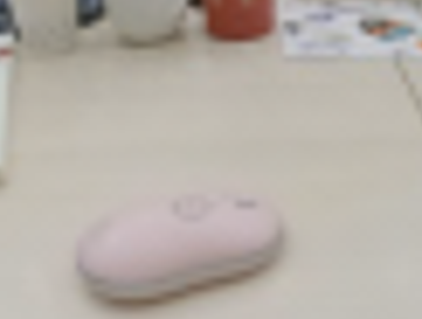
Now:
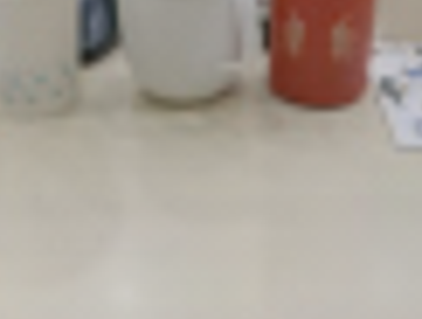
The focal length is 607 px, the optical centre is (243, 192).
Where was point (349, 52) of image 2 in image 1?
[252, 0]
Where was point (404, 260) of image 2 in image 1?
[269, 115]
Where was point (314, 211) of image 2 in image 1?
[218, 93]
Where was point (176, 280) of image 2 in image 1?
[125, 128]
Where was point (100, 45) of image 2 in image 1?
[94, 11]
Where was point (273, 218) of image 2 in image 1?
[190, 97]
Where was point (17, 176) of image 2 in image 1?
[35, 87]
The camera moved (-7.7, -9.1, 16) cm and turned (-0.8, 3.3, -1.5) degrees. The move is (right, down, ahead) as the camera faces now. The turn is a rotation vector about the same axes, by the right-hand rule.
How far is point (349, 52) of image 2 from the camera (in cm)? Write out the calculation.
Same point in image 1: (252, 0)
Lens distortion: too large to triangulate
Depth by eye ≈ 34.4 cm
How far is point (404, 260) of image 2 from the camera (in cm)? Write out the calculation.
Same point in image 1: (269, 115)
Lens distortion: too large to triangulate
Depth by eye ≈ 26.7 cm
